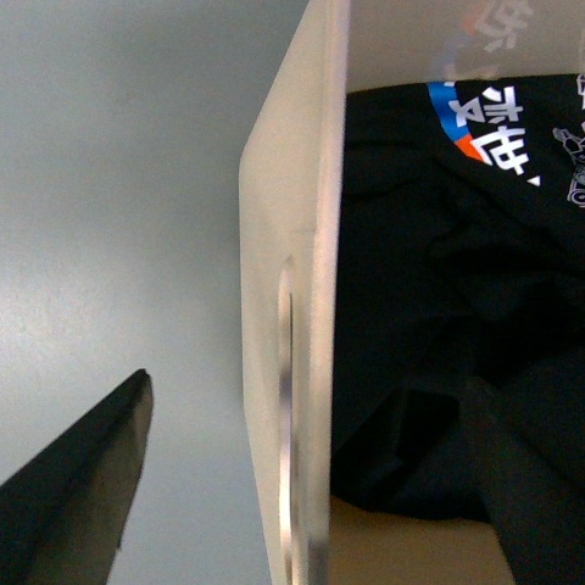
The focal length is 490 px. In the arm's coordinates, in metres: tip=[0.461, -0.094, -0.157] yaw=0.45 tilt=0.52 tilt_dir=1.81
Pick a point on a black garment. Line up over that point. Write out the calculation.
Black garment: at (482, 271)
Spot straight below the gripper: (229, 324)
Error right in the image ≈ 0.131 m
Error up in the image ≈ 0.035 m
Image right, in the arm's axes = (cos(yaw), sin(yaw)) = (cos(0.45), sin(0.45)) = (0.900, 0.435)
Image up, in the arm's axes = (-sin(yaw), cos(yaw)) = (-0.435, 0.900)
Move = error right · image right + error up · image up = 0.131 · (0.900, 0.435) + 0.035 · (-0.435, 0.900) = (0.103, 0.088) m
Goal = tip + move = (0.461, -0.094) + (0.103, 0.088) = (0.564, -0.006) m
Distance to move = √(0.103² + 0.088²) = 0.135 m
Lined up to begin with (within 0.02 m)? 0.135 ≥ 0.02, so no
